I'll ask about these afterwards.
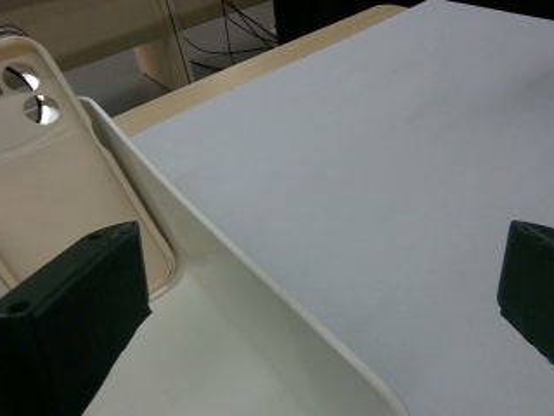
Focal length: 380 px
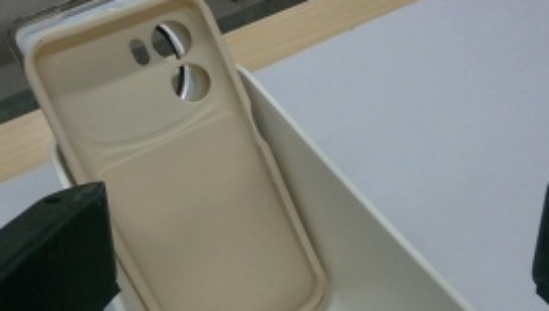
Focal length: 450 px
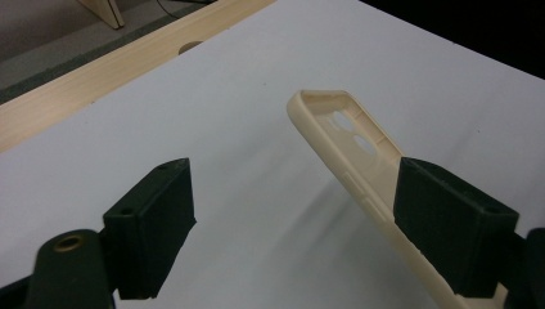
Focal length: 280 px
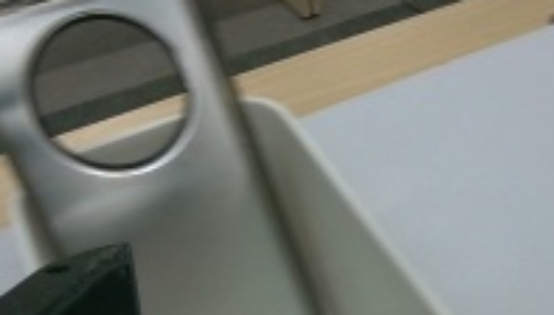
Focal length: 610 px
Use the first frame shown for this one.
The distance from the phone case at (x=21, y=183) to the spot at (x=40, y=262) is 1.9 inches.
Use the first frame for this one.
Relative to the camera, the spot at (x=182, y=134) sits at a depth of 15.2 inches.
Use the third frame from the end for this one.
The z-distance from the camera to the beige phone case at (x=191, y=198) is 8.4 inches.
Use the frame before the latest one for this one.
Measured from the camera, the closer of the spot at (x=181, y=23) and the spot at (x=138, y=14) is the spot at (x=181, y=23).
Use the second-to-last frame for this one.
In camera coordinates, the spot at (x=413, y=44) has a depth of 15.0 inches.
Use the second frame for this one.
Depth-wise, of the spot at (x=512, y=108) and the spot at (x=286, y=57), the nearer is the spot at (x=512, y=108).
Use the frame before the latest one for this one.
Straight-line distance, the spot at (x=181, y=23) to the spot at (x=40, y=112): 9.1 inches.
